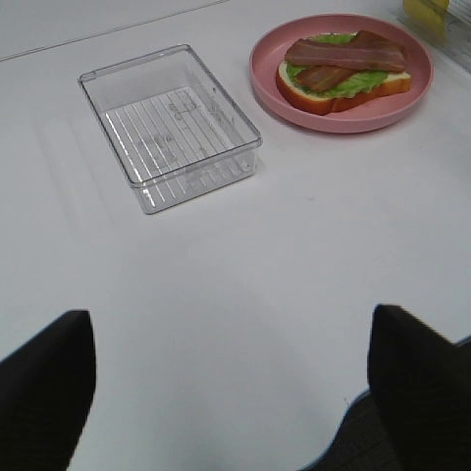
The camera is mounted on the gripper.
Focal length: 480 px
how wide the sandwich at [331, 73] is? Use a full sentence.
Side to side, the width of the sandwich at [331, 73] is about 15.0 cm.

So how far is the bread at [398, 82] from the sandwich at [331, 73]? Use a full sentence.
From the bread at [398, 82] to the sandwich at [331, 73] it is 7.8 cm.

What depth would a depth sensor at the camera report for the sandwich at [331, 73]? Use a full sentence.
The sandwich at [331, 73] lies at roughly 54.7 cm from the camera.

